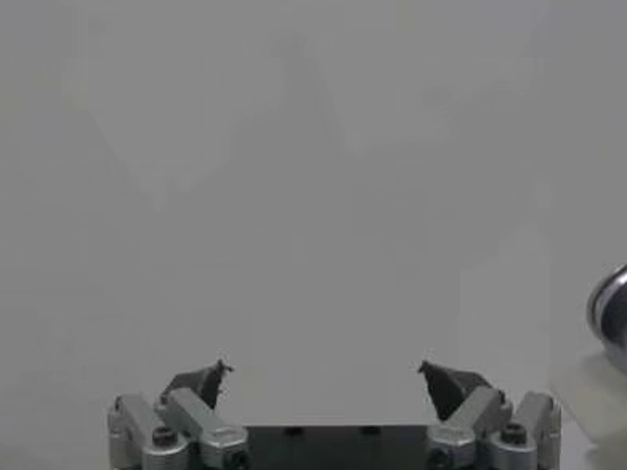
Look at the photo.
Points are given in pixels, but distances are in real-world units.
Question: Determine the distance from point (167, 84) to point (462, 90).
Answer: 31.6 cm

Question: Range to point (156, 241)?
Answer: 59.3 cm

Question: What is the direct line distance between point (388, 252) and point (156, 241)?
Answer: 26.4 cm

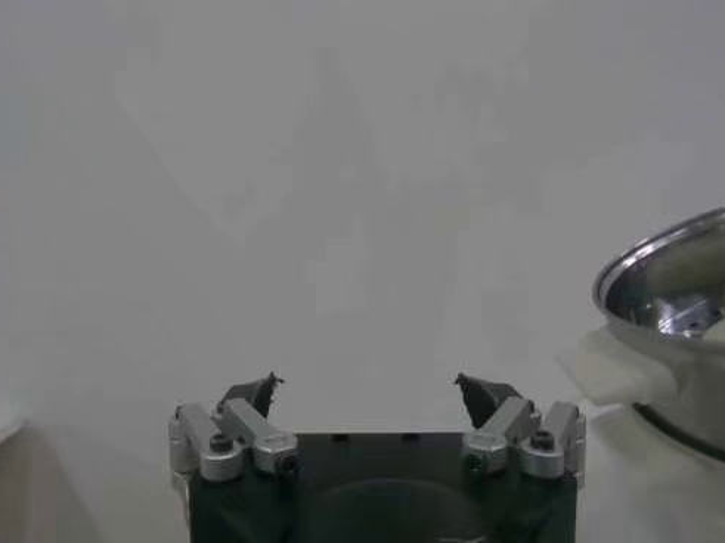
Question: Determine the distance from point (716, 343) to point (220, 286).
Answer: 50.0 cm

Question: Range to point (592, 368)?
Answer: 32.8 cm

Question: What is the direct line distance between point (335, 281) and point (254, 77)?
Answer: 25.7 cm

